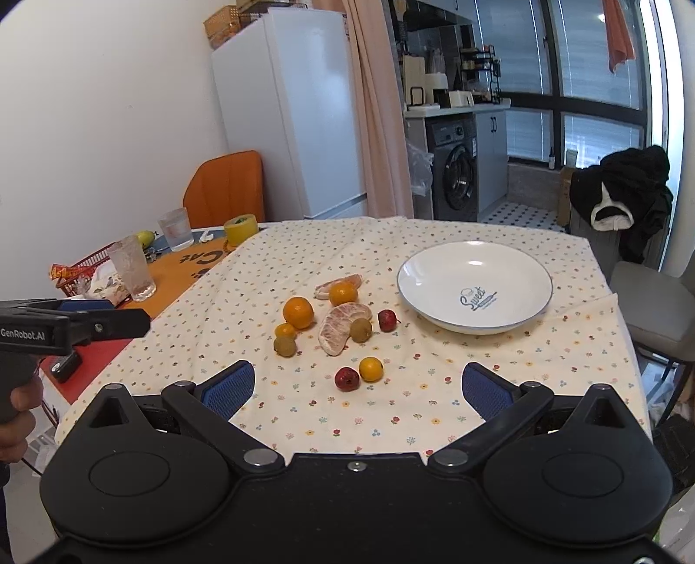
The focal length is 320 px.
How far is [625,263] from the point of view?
3.010 ft

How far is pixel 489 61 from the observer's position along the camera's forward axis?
6.808ft

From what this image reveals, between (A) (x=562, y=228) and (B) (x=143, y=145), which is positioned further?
(A) (x=562, y=228)

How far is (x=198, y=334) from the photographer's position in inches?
17.41

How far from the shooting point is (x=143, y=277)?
564 mm

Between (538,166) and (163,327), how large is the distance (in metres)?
2.879

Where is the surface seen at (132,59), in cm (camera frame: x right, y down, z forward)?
(-97.1, -98.4, 87.5)

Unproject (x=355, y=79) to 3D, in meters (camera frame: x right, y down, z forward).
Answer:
(-0.006, -0.859, 1.149)

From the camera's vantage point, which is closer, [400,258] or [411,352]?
[411,352]

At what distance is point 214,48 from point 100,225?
95.4cm

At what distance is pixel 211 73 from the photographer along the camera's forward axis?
46.55 inches

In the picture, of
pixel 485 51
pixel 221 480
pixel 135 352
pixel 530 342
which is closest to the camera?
pixel 221 480

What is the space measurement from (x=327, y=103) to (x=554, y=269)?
1051 millimetres

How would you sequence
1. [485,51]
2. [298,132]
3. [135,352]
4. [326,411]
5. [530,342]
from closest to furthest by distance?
[326,411] < [530,342] < [135,352] < [298,132] < [485,51]

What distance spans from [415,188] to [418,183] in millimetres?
29

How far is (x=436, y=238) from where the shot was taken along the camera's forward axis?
59.5 centimetres

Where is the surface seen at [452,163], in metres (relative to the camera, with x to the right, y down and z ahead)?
(0.579, -0.751, 1.815)

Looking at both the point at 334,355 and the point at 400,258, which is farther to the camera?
the point at 400,258

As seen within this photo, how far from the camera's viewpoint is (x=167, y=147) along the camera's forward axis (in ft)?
3.859

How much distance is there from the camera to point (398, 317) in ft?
1.349

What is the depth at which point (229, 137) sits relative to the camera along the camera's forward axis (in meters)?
1.326

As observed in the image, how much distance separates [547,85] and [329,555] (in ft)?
9.859

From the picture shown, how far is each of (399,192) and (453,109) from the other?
0.727 metres
